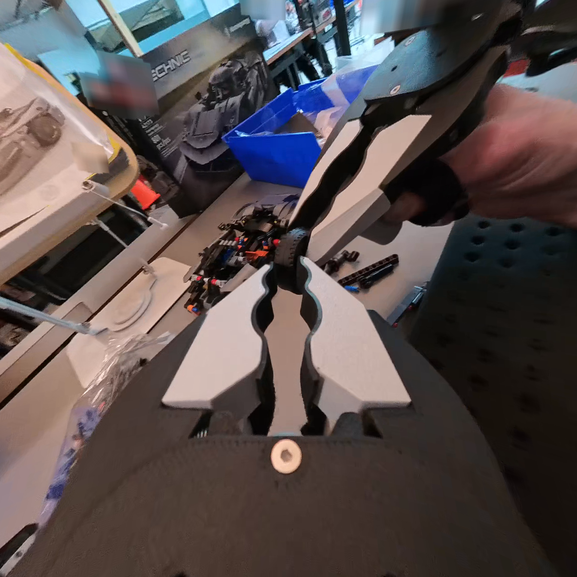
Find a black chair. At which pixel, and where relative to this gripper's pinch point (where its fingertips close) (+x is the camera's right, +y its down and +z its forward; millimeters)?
[499, 343], offset (144, 53, 13)

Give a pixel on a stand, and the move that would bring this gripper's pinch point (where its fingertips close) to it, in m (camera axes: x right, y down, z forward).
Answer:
(72, 215), offset (-0.254, -0.070, 0.133)

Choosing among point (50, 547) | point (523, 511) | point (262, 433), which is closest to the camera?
point (50, 547)

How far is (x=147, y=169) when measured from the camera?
0.501m

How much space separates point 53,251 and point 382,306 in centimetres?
137.3

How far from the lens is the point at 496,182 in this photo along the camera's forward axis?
0.473 ft

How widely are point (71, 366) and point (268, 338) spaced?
0.348 meters

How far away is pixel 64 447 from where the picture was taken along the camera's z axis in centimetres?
26.9

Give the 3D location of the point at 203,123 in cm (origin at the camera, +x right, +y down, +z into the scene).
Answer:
(-18.4, -35.5, 52.1)

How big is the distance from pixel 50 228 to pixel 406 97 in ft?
1.200

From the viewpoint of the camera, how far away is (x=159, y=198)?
3289 mm

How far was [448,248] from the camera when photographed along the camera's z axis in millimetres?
226

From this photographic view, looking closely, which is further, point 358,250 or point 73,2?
point 73,2

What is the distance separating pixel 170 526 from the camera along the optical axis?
1.60 inches

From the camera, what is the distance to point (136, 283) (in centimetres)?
46.0

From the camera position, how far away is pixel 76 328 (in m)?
0.383

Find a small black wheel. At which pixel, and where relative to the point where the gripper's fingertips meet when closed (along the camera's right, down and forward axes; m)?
(291, 253), offset (0.002, -0.005, -0.009)

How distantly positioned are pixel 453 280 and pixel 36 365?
0.636m

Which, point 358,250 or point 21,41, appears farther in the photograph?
point 21,41

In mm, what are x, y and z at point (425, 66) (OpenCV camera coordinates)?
(72, -115, 126)
